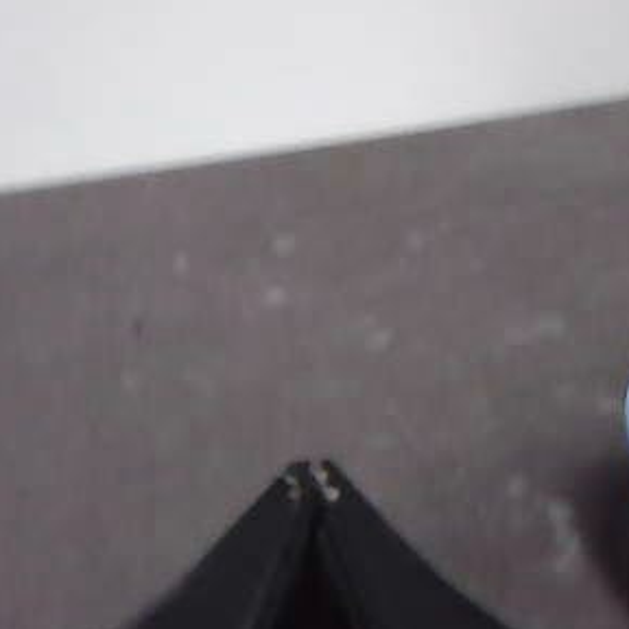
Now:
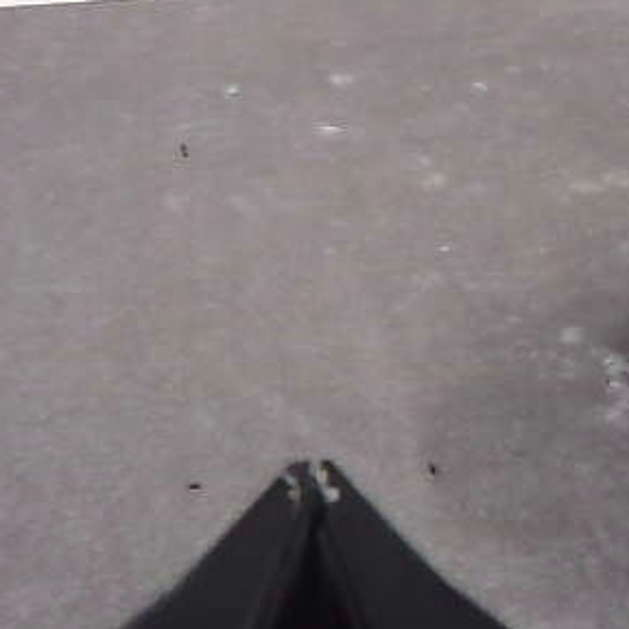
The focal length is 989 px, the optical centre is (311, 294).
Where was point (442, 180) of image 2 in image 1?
[385, 339]
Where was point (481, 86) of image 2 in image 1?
[417, 242]
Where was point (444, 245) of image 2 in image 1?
[391, 404]
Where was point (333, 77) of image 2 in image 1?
[277, 243]
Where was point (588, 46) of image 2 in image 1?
[513, 196]
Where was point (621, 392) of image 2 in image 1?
[567, 539]
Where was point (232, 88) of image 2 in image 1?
[181, 261]
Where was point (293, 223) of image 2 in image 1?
[246, 394]
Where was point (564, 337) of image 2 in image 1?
[510, 488]
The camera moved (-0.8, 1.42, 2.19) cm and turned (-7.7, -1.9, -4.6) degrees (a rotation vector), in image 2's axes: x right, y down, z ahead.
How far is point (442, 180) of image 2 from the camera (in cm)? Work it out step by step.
In image 1: (385, 339)
Lens distortion: small
Without the rotation = (385, 339) rotated by (7.7, 1.9, 4.6) degrees = (420, 213)
Disparity in y = 213 - 180 = 33 px
Pixels from centre = 213 - 294 = -81 px
Depth = (focal length * move down - pixels from centre * move ahead) / disparity = (989 * 1.42 - (-81) * 2.19) / 33 = (1404.38 - (-177.39)) / 33 = 1581.77 / 33 = 47.9 cm
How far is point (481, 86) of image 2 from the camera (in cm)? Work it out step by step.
In image 1: (417, 242)
Lens distortion: small
Without the rotation = (417, 242) rotated by (7.7, 1.9, 4.6) degrees = (462, 117)
Disparity in y = 117 - 86 = 31 px
Pixels from centre = 117 - 294 = -177 px
Depth = (focal length * move down - pixels from centre * move ahead) / disparity = (989 * 1.42 - (-177) * 2.19) / 31 = (1404.38 - (-387.63)) / 31 = 1792.01 / 31 = 57.8 cm
